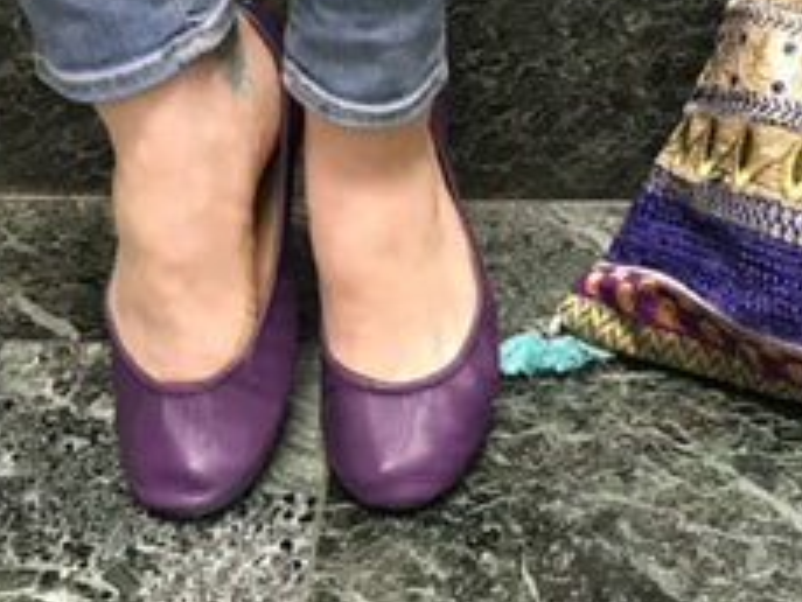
(1) width of the purple leather shoe at (232, 400)?
Solution: 8.0 centimetres wide.
(2) I want to know how far the purple leather shoe at (232, 400) is from the camera.
Solution: Its depth is about 110.1 centimetres.
